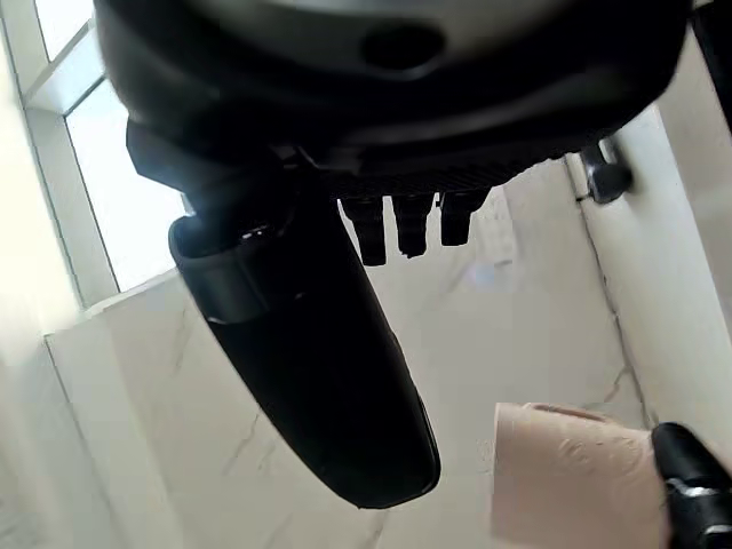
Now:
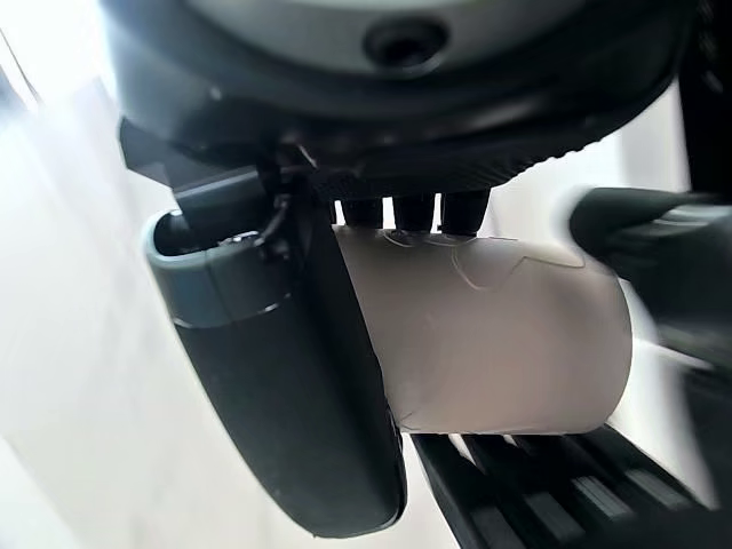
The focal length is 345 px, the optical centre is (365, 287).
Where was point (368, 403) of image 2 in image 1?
on the gripper
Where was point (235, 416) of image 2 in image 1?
on the gripper
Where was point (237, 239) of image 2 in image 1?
moved
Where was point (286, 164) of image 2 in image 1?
on the gripper
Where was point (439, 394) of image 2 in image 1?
out of view
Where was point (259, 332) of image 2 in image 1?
moved
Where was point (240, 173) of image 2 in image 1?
moved
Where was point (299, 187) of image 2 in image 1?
on the gripper
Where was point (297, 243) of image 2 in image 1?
on the gripper
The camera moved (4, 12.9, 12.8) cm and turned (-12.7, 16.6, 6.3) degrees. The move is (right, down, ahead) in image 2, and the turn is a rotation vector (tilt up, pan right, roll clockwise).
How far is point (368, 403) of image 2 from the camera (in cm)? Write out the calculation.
Same point in image 1: it moves with the camera, so can't triangulate
Depth ≈ 7.4 cm
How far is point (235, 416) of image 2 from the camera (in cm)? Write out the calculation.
Same point in image 1: it moves with the camera, so can't triangulate
Depth ≈ 6.8 cm
